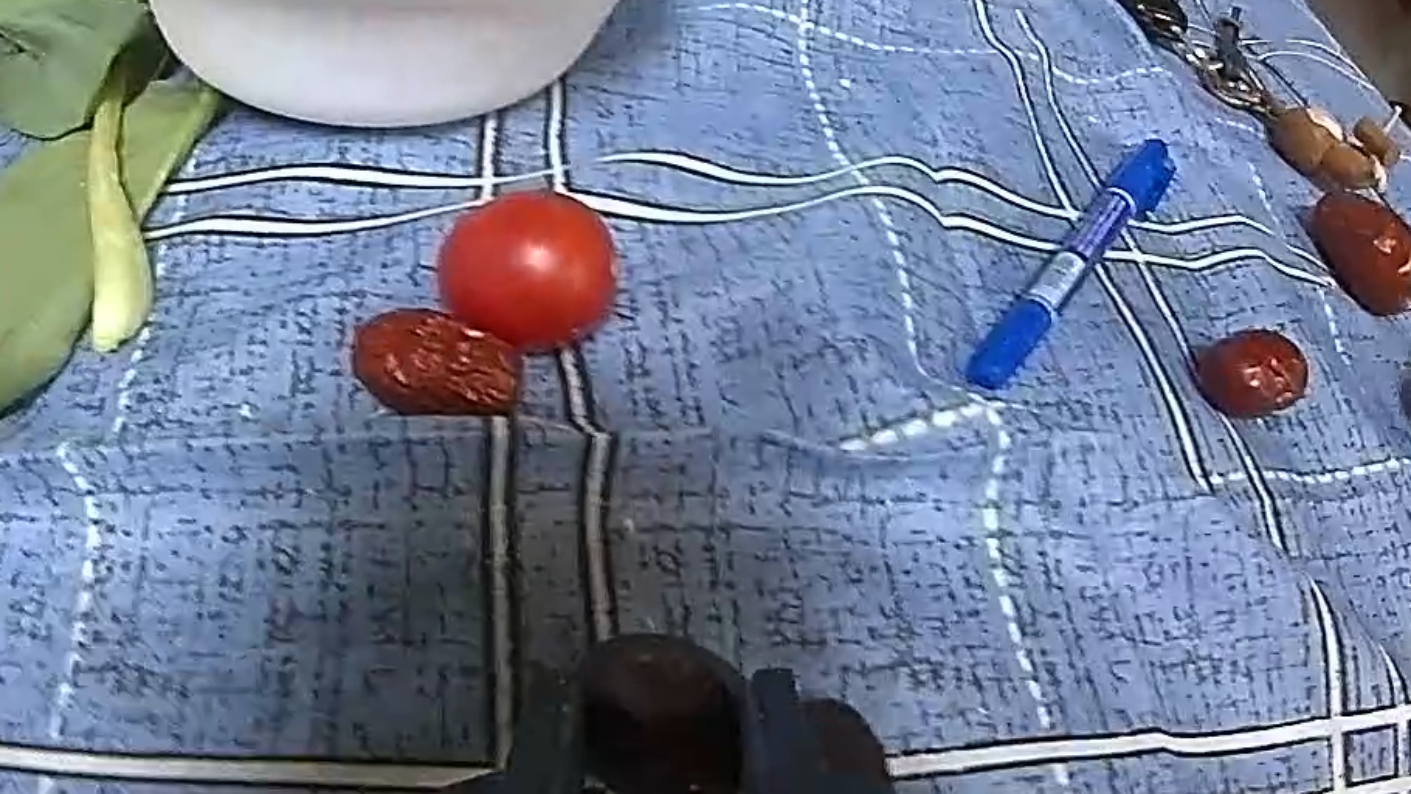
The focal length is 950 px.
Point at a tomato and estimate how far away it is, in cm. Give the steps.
Position in the image: (531, 258)
Opposite edges: (452, 228), (610, 304)
Size in the image = √((610 − 452)² + (304 − 228)²) = 175 px
True size ≈ 3.1 cm
Depth = focal length × true size ÷ size in the image = 950 × 3.1 ÷ 175 = 16.8 cm
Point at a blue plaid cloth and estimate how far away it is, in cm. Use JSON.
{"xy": [298, 608], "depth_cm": 13.7}
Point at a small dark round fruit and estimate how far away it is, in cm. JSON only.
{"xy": [1255, 369], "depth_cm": 18.9}
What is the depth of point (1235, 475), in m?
0.19
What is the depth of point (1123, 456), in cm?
16.7
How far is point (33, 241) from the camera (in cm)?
16.6
